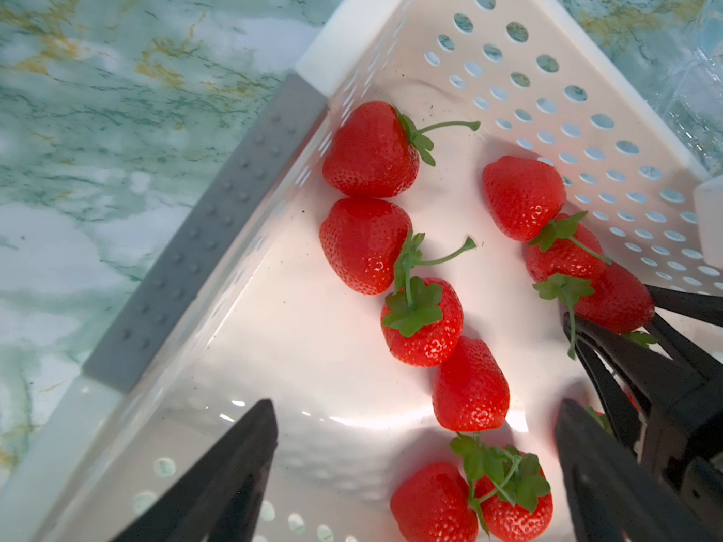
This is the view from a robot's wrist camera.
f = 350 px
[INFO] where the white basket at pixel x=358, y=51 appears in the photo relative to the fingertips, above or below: above
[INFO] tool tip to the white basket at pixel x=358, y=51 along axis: 3.8 cm
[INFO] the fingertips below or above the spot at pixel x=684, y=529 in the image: above
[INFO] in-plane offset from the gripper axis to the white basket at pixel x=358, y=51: 1.3 cm left, 8.4 cm up
